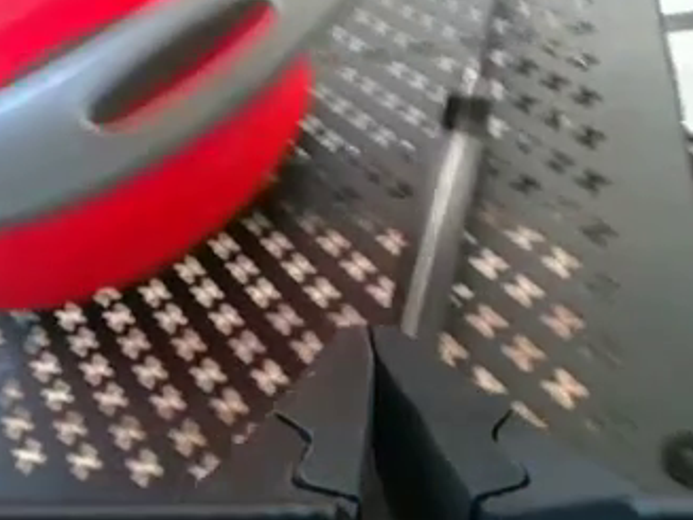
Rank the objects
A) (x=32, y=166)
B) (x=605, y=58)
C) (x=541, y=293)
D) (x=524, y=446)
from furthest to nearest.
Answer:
(x=605, y=58), (x=541, y=293), (x=32, y=166), (x=524, y=446)

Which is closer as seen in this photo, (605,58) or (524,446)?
(524,446)

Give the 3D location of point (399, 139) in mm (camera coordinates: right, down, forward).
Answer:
(15, -35, 199)

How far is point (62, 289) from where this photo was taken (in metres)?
0.169

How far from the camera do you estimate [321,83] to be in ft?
0.740

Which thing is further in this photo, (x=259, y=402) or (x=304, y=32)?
(x=259, y=402)

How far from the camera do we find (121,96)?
103mm

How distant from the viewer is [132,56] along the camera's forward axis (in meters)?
0.104

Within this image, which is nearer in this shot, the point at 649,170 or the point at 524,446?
the point at 524,446

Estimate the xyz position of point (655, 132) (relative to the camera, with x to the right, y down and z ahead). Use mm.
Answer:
(78, -32, 176)

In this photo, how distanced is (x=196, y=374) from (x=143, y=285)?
0.036 meters

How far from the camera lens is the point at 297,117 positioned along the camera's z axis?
0.194 meters

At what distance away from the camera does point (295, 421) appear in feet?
0.238

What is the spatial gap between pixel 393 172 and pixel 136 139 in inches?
4.15

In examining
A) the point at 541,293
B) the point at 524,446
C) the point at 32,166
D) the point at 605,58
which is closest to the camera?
the point at 524,446

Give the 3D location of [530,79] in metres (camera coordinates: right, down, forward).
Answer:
(0.054, -0.053, 0.201)

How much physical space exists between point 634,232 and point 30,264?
139 millimetres

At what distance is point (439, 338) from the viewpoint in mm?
155

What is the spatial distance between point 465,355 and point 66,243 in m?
0.092

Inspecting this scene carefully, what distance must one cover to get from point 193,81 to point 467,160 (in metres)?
0.102

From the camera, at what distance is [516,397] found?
143mm

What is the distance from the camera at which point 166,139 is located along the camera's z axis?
9.5 centimetres

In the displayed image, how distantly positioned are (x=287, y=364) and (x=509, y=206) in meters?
0.067
